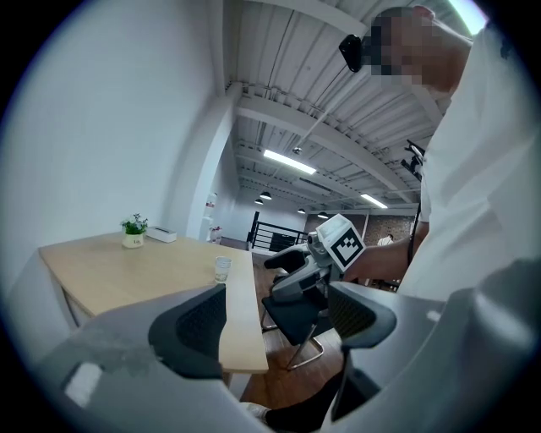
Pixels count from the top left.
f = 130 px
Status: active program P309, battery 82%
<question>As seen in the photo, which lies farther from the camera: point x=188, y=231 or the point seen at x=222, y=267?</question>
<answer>point x=188, y=231</answer>
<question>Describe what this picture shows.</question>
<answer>A wide-angle gripper view shows a light wooden table with a few small items, a dark chair, and a person in a white shirt holding another gripper with a black-and-white marker in a room with a white beamed ceiling.</answer>
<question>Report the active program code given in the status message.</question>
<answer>The active program is P309.</answer>
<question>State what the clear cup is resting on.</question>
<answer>The clear cup is on the light wooden table.</answer>
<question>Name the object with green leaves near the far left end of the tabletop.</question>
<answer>A small potted plant</answer>
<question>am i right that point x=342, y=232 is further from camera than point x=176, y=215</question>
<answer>No.</answer>
